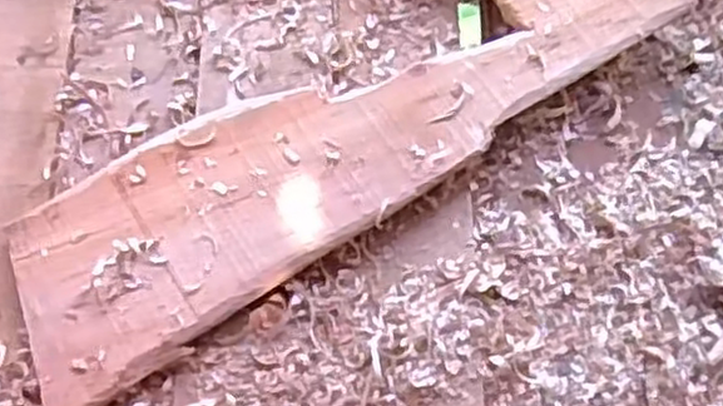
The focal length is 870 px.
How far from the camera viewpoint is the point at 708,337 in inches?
20.31

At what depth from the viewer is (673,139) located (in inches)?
22.53

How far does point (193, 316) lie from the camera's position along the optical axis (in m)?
0.494

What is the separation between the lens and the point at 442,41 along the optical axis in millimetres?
590

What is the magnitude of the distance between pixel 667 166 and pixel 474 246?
0.140 meters

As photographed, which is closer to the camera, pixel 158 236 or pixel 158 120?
pixel 158 236

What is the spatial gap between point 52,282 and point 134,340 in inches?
2.38

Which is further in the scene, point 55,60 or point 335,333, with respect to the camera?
point 55,60

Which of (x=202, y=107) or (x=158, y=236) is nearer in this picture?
(x=158, y=236)

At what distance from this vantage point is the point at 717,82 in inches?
23.20

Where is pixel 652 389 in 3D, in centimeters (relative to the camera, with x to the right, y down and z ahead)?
(16.6, 10.6, 50.6)

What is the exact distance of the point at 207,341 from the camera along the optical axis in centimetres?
50.5

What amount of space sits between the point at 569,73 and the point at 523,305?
0.148m

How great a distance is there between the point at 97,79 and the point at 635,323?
37.4 centimetres

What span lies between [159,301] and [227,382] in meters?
0.060

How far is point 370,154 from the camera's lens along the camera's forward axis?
52.4cm

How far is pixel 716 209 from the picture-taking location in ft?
1.804

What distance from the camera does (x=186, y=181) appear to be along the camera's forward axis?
20.46 inches

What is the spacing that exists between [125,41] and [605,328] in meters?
0.361

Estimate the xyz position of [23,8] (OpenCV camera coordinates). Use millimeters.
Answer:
(-231, -133, 587)

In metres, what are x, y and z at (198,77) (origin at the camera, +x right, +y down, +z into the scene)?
(-0.108, -0.084, 0.575)
